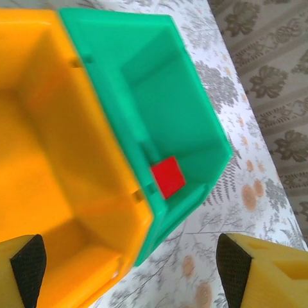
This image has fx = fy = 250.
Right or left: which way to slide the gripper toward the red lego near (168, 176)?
right

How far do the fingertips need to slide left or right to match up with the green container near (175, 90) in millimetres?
43 millimeters right

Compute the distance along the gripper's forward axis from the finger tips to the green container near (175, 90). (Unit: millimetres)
164 millimeters

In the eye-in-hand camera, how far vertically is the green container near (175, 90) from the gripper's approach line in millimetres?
25 millimeters up

